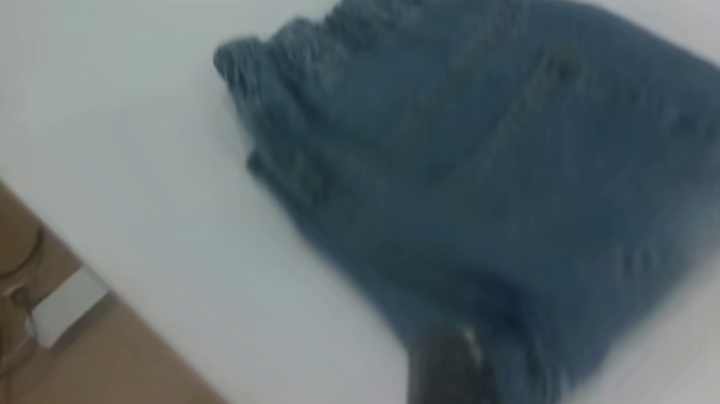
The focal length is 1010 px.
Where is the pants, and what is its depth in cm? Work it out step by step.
Position in the image: (535, 162)
Edge pixels: (344, 273), (605, 10)
Size in pixels = √((605 − 344)² + (273 − 10)²) = 371 px
Real size ≈ 21.5 cm
Depth = focal length × real size / size in pixels = 1010 × 21.5 / 371 = 58.5 cm
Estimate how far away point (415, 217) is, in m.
0.54
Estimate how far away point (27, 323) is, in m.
1.51
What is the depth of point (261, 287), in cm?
58.1
